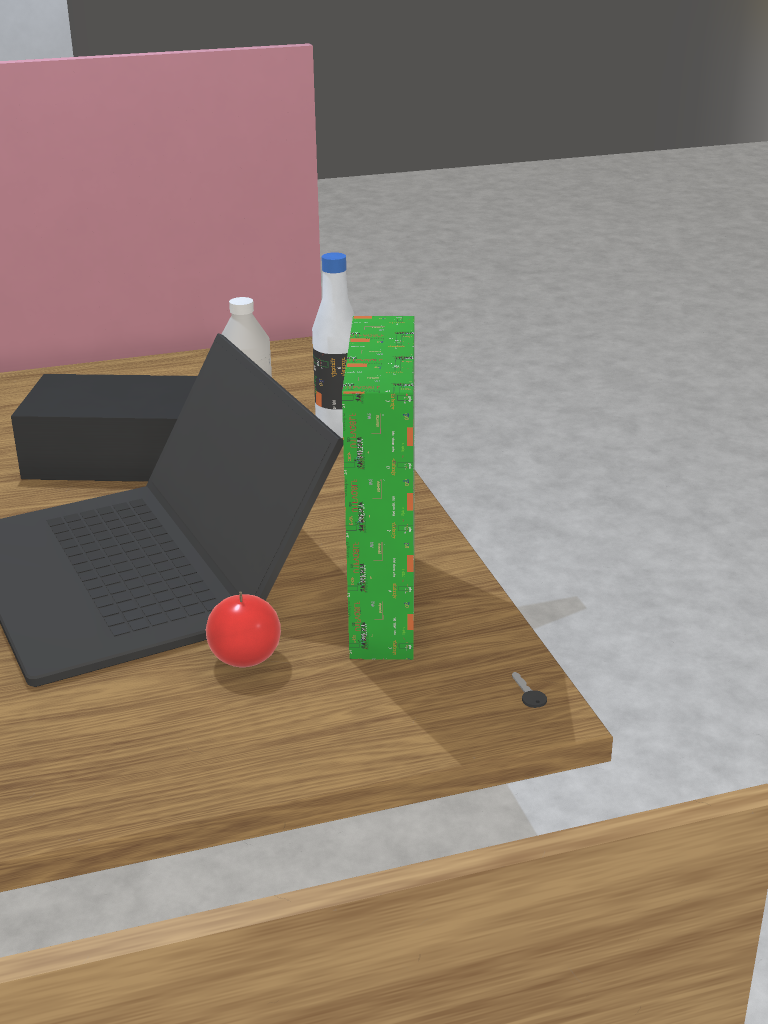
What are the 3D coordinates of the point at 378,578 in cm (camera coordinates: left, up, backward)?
(0.5, -6.1, -118.0)

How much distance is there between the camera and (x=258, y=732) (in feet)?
3.700

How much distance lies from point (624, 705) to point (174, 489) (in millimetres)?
1152

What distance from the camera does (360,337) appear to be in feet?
3.971

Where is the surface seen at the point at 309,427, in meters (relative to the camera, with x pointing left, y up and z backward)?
(0.073, 0.083, -1.271)

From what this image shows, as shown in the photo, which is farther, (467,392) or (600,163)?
(600,163)

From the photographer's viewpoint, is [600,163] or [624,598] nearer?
[624,598]

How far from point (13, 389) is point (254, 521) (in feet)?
2.194

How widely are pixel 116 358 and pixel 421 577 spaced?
769 millimetres

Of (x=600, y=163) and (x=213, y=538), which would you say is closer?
(x=213, y=538)

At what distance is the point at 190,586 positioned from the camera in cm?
131.9

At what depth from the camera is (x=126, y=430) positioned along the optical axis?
1527 millimetres

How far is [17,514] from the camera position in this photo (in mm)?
1488

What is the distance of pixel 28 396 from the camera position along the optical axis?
1578 mm

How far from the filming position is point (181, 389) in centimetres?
159.2

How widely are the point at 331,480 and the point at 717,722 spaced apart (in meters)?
1.054

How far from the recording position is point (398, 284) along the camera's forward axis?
4.439 m
